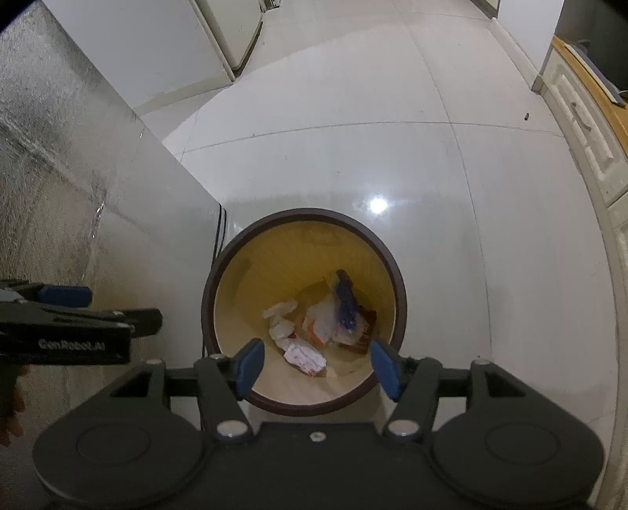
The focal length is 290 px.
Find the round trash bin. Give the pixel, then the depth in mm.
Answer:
(396, 275), 321 mm

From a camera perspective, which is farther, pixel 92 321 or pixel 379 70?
pixel 379 70

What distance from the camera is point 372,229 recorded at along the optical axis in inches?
24.46

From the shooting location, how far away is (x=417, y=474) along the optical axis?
4.2cm

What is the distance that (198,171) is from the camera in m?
0.759

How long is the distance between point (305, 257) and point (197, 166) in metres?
0.531

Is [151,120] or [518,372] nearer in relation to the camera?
[518,372]

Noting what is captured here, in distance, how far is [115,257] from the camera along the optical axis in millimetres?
331

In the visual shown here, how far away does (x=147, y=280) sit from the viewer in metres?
0.406

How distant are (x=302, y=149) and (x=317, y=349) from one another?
0.497m

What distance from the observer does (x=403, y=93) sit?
0.719m

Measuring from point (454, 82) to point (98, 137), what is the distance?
3.078 ft

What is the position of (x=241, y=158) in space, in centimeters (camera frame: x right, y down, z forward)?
(-21.8, -31.3, 74.1)

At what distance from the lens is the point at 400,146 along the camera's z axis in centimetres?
66.8

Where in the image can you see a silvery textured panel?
[59, 165]

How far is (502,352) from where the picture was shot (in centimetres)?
50.3

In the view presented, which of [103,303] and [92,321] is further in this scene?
[103,303]

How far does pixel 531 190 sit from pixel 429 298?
1.323 ft

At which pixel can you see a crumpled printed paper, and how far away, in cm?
(304, 355), 52.2 cm

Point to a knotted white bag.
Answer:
[280,320]

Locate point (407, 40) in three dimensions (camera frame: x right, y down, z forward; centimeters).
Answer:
(32.0, -86.2, 80.0)
